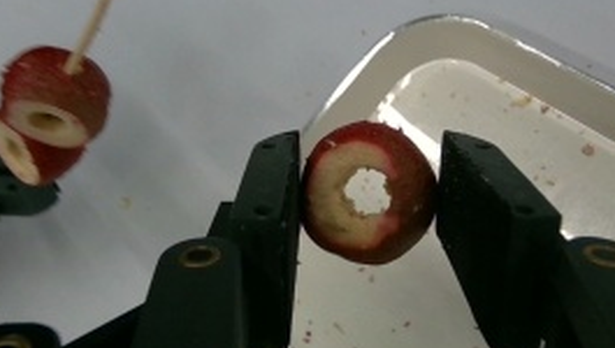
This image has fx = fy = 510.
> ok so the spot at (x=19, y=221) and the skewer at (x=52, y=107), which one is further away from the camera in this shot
The spot at (x=19, y=221).
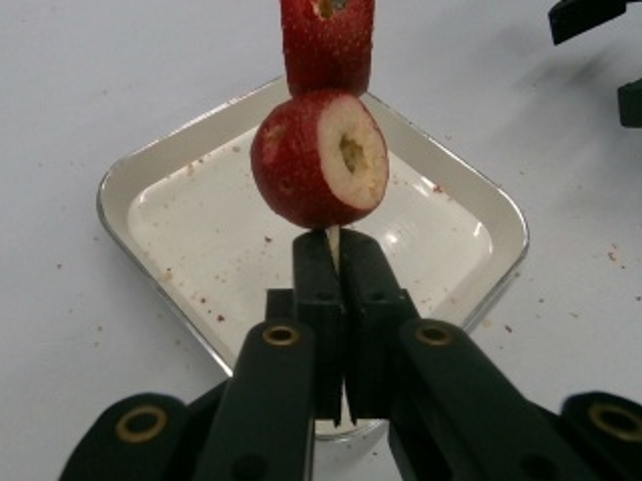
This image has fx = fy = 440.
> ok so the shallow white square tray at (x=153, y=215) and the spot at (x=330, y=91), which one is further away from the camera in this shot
The shallow white square tray at (x=153, y=215).
